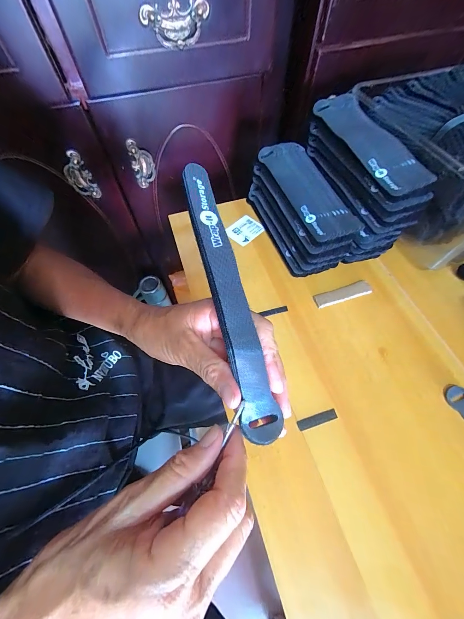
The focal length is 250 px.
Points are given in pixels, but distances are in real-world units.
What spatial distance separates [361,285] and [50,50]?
0.533 metres

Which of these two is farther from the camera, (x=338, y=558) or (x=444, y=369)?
(x=444, y=369)

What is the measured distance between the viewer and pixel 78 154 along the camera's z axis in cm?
44.0

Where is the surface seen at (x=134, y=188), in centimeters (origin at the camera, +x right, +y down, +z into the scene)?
(-19.8, -24.7, 51.8)

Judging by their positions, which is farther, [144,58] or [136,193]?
[136,193]

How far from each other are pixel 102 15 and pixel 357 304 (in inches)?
19.71

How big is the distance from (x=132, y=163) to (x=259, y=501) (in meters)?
0.563

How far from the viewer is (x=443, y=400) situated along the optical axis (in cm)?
30.2

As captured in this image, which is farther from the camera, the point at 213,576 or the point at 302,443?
the point at 302,443

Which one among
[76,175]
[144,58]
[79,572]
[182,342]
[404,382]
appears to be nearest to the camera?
[79,572]

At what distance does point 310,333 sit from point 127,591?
302 millimetres

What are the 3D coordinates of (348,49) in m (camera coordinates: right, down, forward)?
(0.193, -0.433, 0.423)

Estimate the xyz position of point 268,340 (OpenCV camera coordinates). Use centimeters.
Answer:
(2.5, 2.2, 17.5)

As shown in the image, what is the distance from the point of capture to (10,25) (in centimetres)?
30.2

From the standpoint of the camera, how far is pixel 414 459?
0.281 meters

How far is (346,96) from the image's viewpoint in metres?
0.392

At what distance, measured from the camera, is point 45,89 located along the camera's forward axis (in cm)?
36.2

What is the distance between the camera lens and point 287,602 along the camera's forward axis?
225mm

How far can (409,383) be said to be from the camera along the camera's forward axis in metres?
0.320

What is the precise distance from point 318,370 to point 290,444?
0.324 ft

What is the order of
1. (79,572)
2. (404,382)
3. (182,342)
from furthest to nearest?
(404,382)
(182,342)
(79,572)

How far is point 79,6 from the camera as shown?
30.7 centimetres

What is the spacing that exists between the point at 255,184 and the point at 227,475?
17.36 inches
